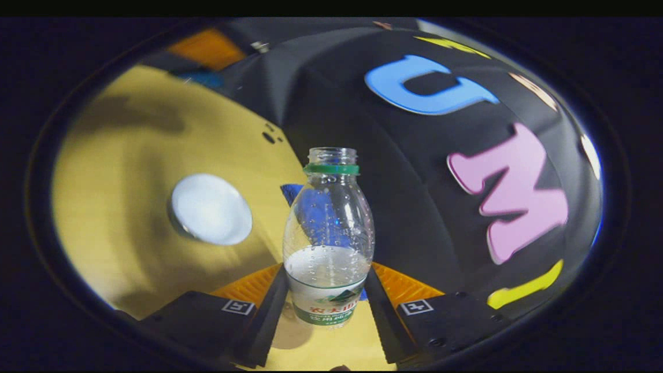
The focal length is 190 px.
1. Compute the depth of the bottle at (329, 240) in camera coordinates. Measure in centimetres. A rough figure will do.
~11 centimeters.
2. Compute the depth of the spot at (358, 209) in camera coordinates. Measure in centimetres. A rough figure will do.
~11 centimeters.
3. Compute the depth of the spot at (301, 212) in camera coordinates. Measure in centimetres. A rough figure will do.
~11 centimeters.
4. Compute the depth of the spot at (311, 211) in camera coordinates. Measure in centimetres. A rough figure will do.
~11 centimeters.
5. Compute the depth of the spot at (299, 205) in camera coordinates. Measure in centimetres. A rough figure will do.
~12 centimeters.
